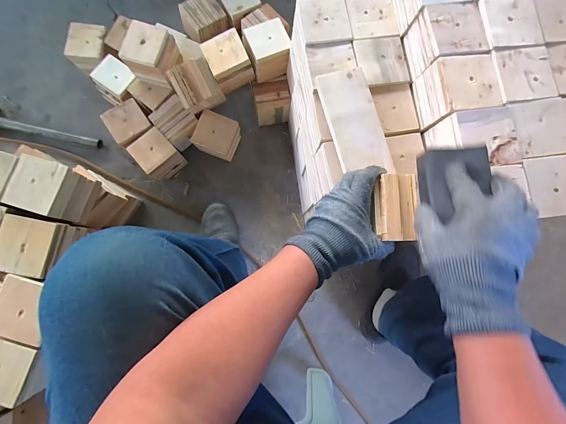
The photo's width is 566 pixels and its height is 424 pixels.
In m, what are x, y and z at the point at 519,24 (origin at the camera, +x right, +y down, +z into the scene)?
(0.386, -0.305, 0.460)

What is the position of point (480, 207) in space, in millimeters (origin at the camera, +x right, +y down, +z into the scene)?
(202, -5, 289)

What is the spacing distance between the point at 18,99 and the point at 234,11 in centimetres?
71.8

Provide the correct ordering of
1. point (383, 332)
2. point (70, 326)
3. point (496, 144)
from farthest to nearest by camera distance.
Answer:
point (383, 332) → point (496, 144) → point (70, 326)

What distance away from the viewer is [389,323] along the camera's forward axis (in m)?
0.632

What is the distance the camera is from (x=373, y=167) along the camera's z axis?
39.2 centimetres

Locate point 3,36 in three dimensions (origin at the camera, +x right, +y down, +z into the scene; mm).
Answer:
(-963, -607, 974)

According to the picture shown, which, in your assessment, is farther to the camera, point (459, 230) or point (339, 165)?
point (339, 165)

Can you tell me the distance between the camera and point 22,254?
477 millimetres

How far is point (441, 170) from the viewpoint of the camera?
13.76 inches

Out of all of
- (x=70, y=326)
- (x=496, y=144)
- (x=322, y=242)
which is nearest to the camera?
(x=70, y=326)

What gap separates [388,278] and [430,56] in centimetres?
51.6

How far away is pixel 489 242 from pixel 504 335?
0.085m

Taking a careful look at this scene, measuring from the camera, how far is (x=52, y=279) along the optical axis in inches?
10.08

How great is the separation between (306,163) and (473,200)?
15.37 inches

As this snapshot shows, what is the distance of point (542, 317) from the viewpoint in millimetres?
783

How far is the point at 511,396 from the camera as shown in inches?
9.59

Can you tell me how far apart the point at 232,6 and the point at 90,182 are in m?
0.611

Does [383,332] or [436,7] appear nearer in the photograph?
[436,7]

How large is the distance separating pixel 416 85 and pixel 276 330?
0.488 m

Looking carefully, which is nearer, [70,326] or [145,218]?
[70,326]

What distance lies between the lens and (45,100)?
2.797 ft

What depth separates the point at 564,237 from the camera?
2.702 ft
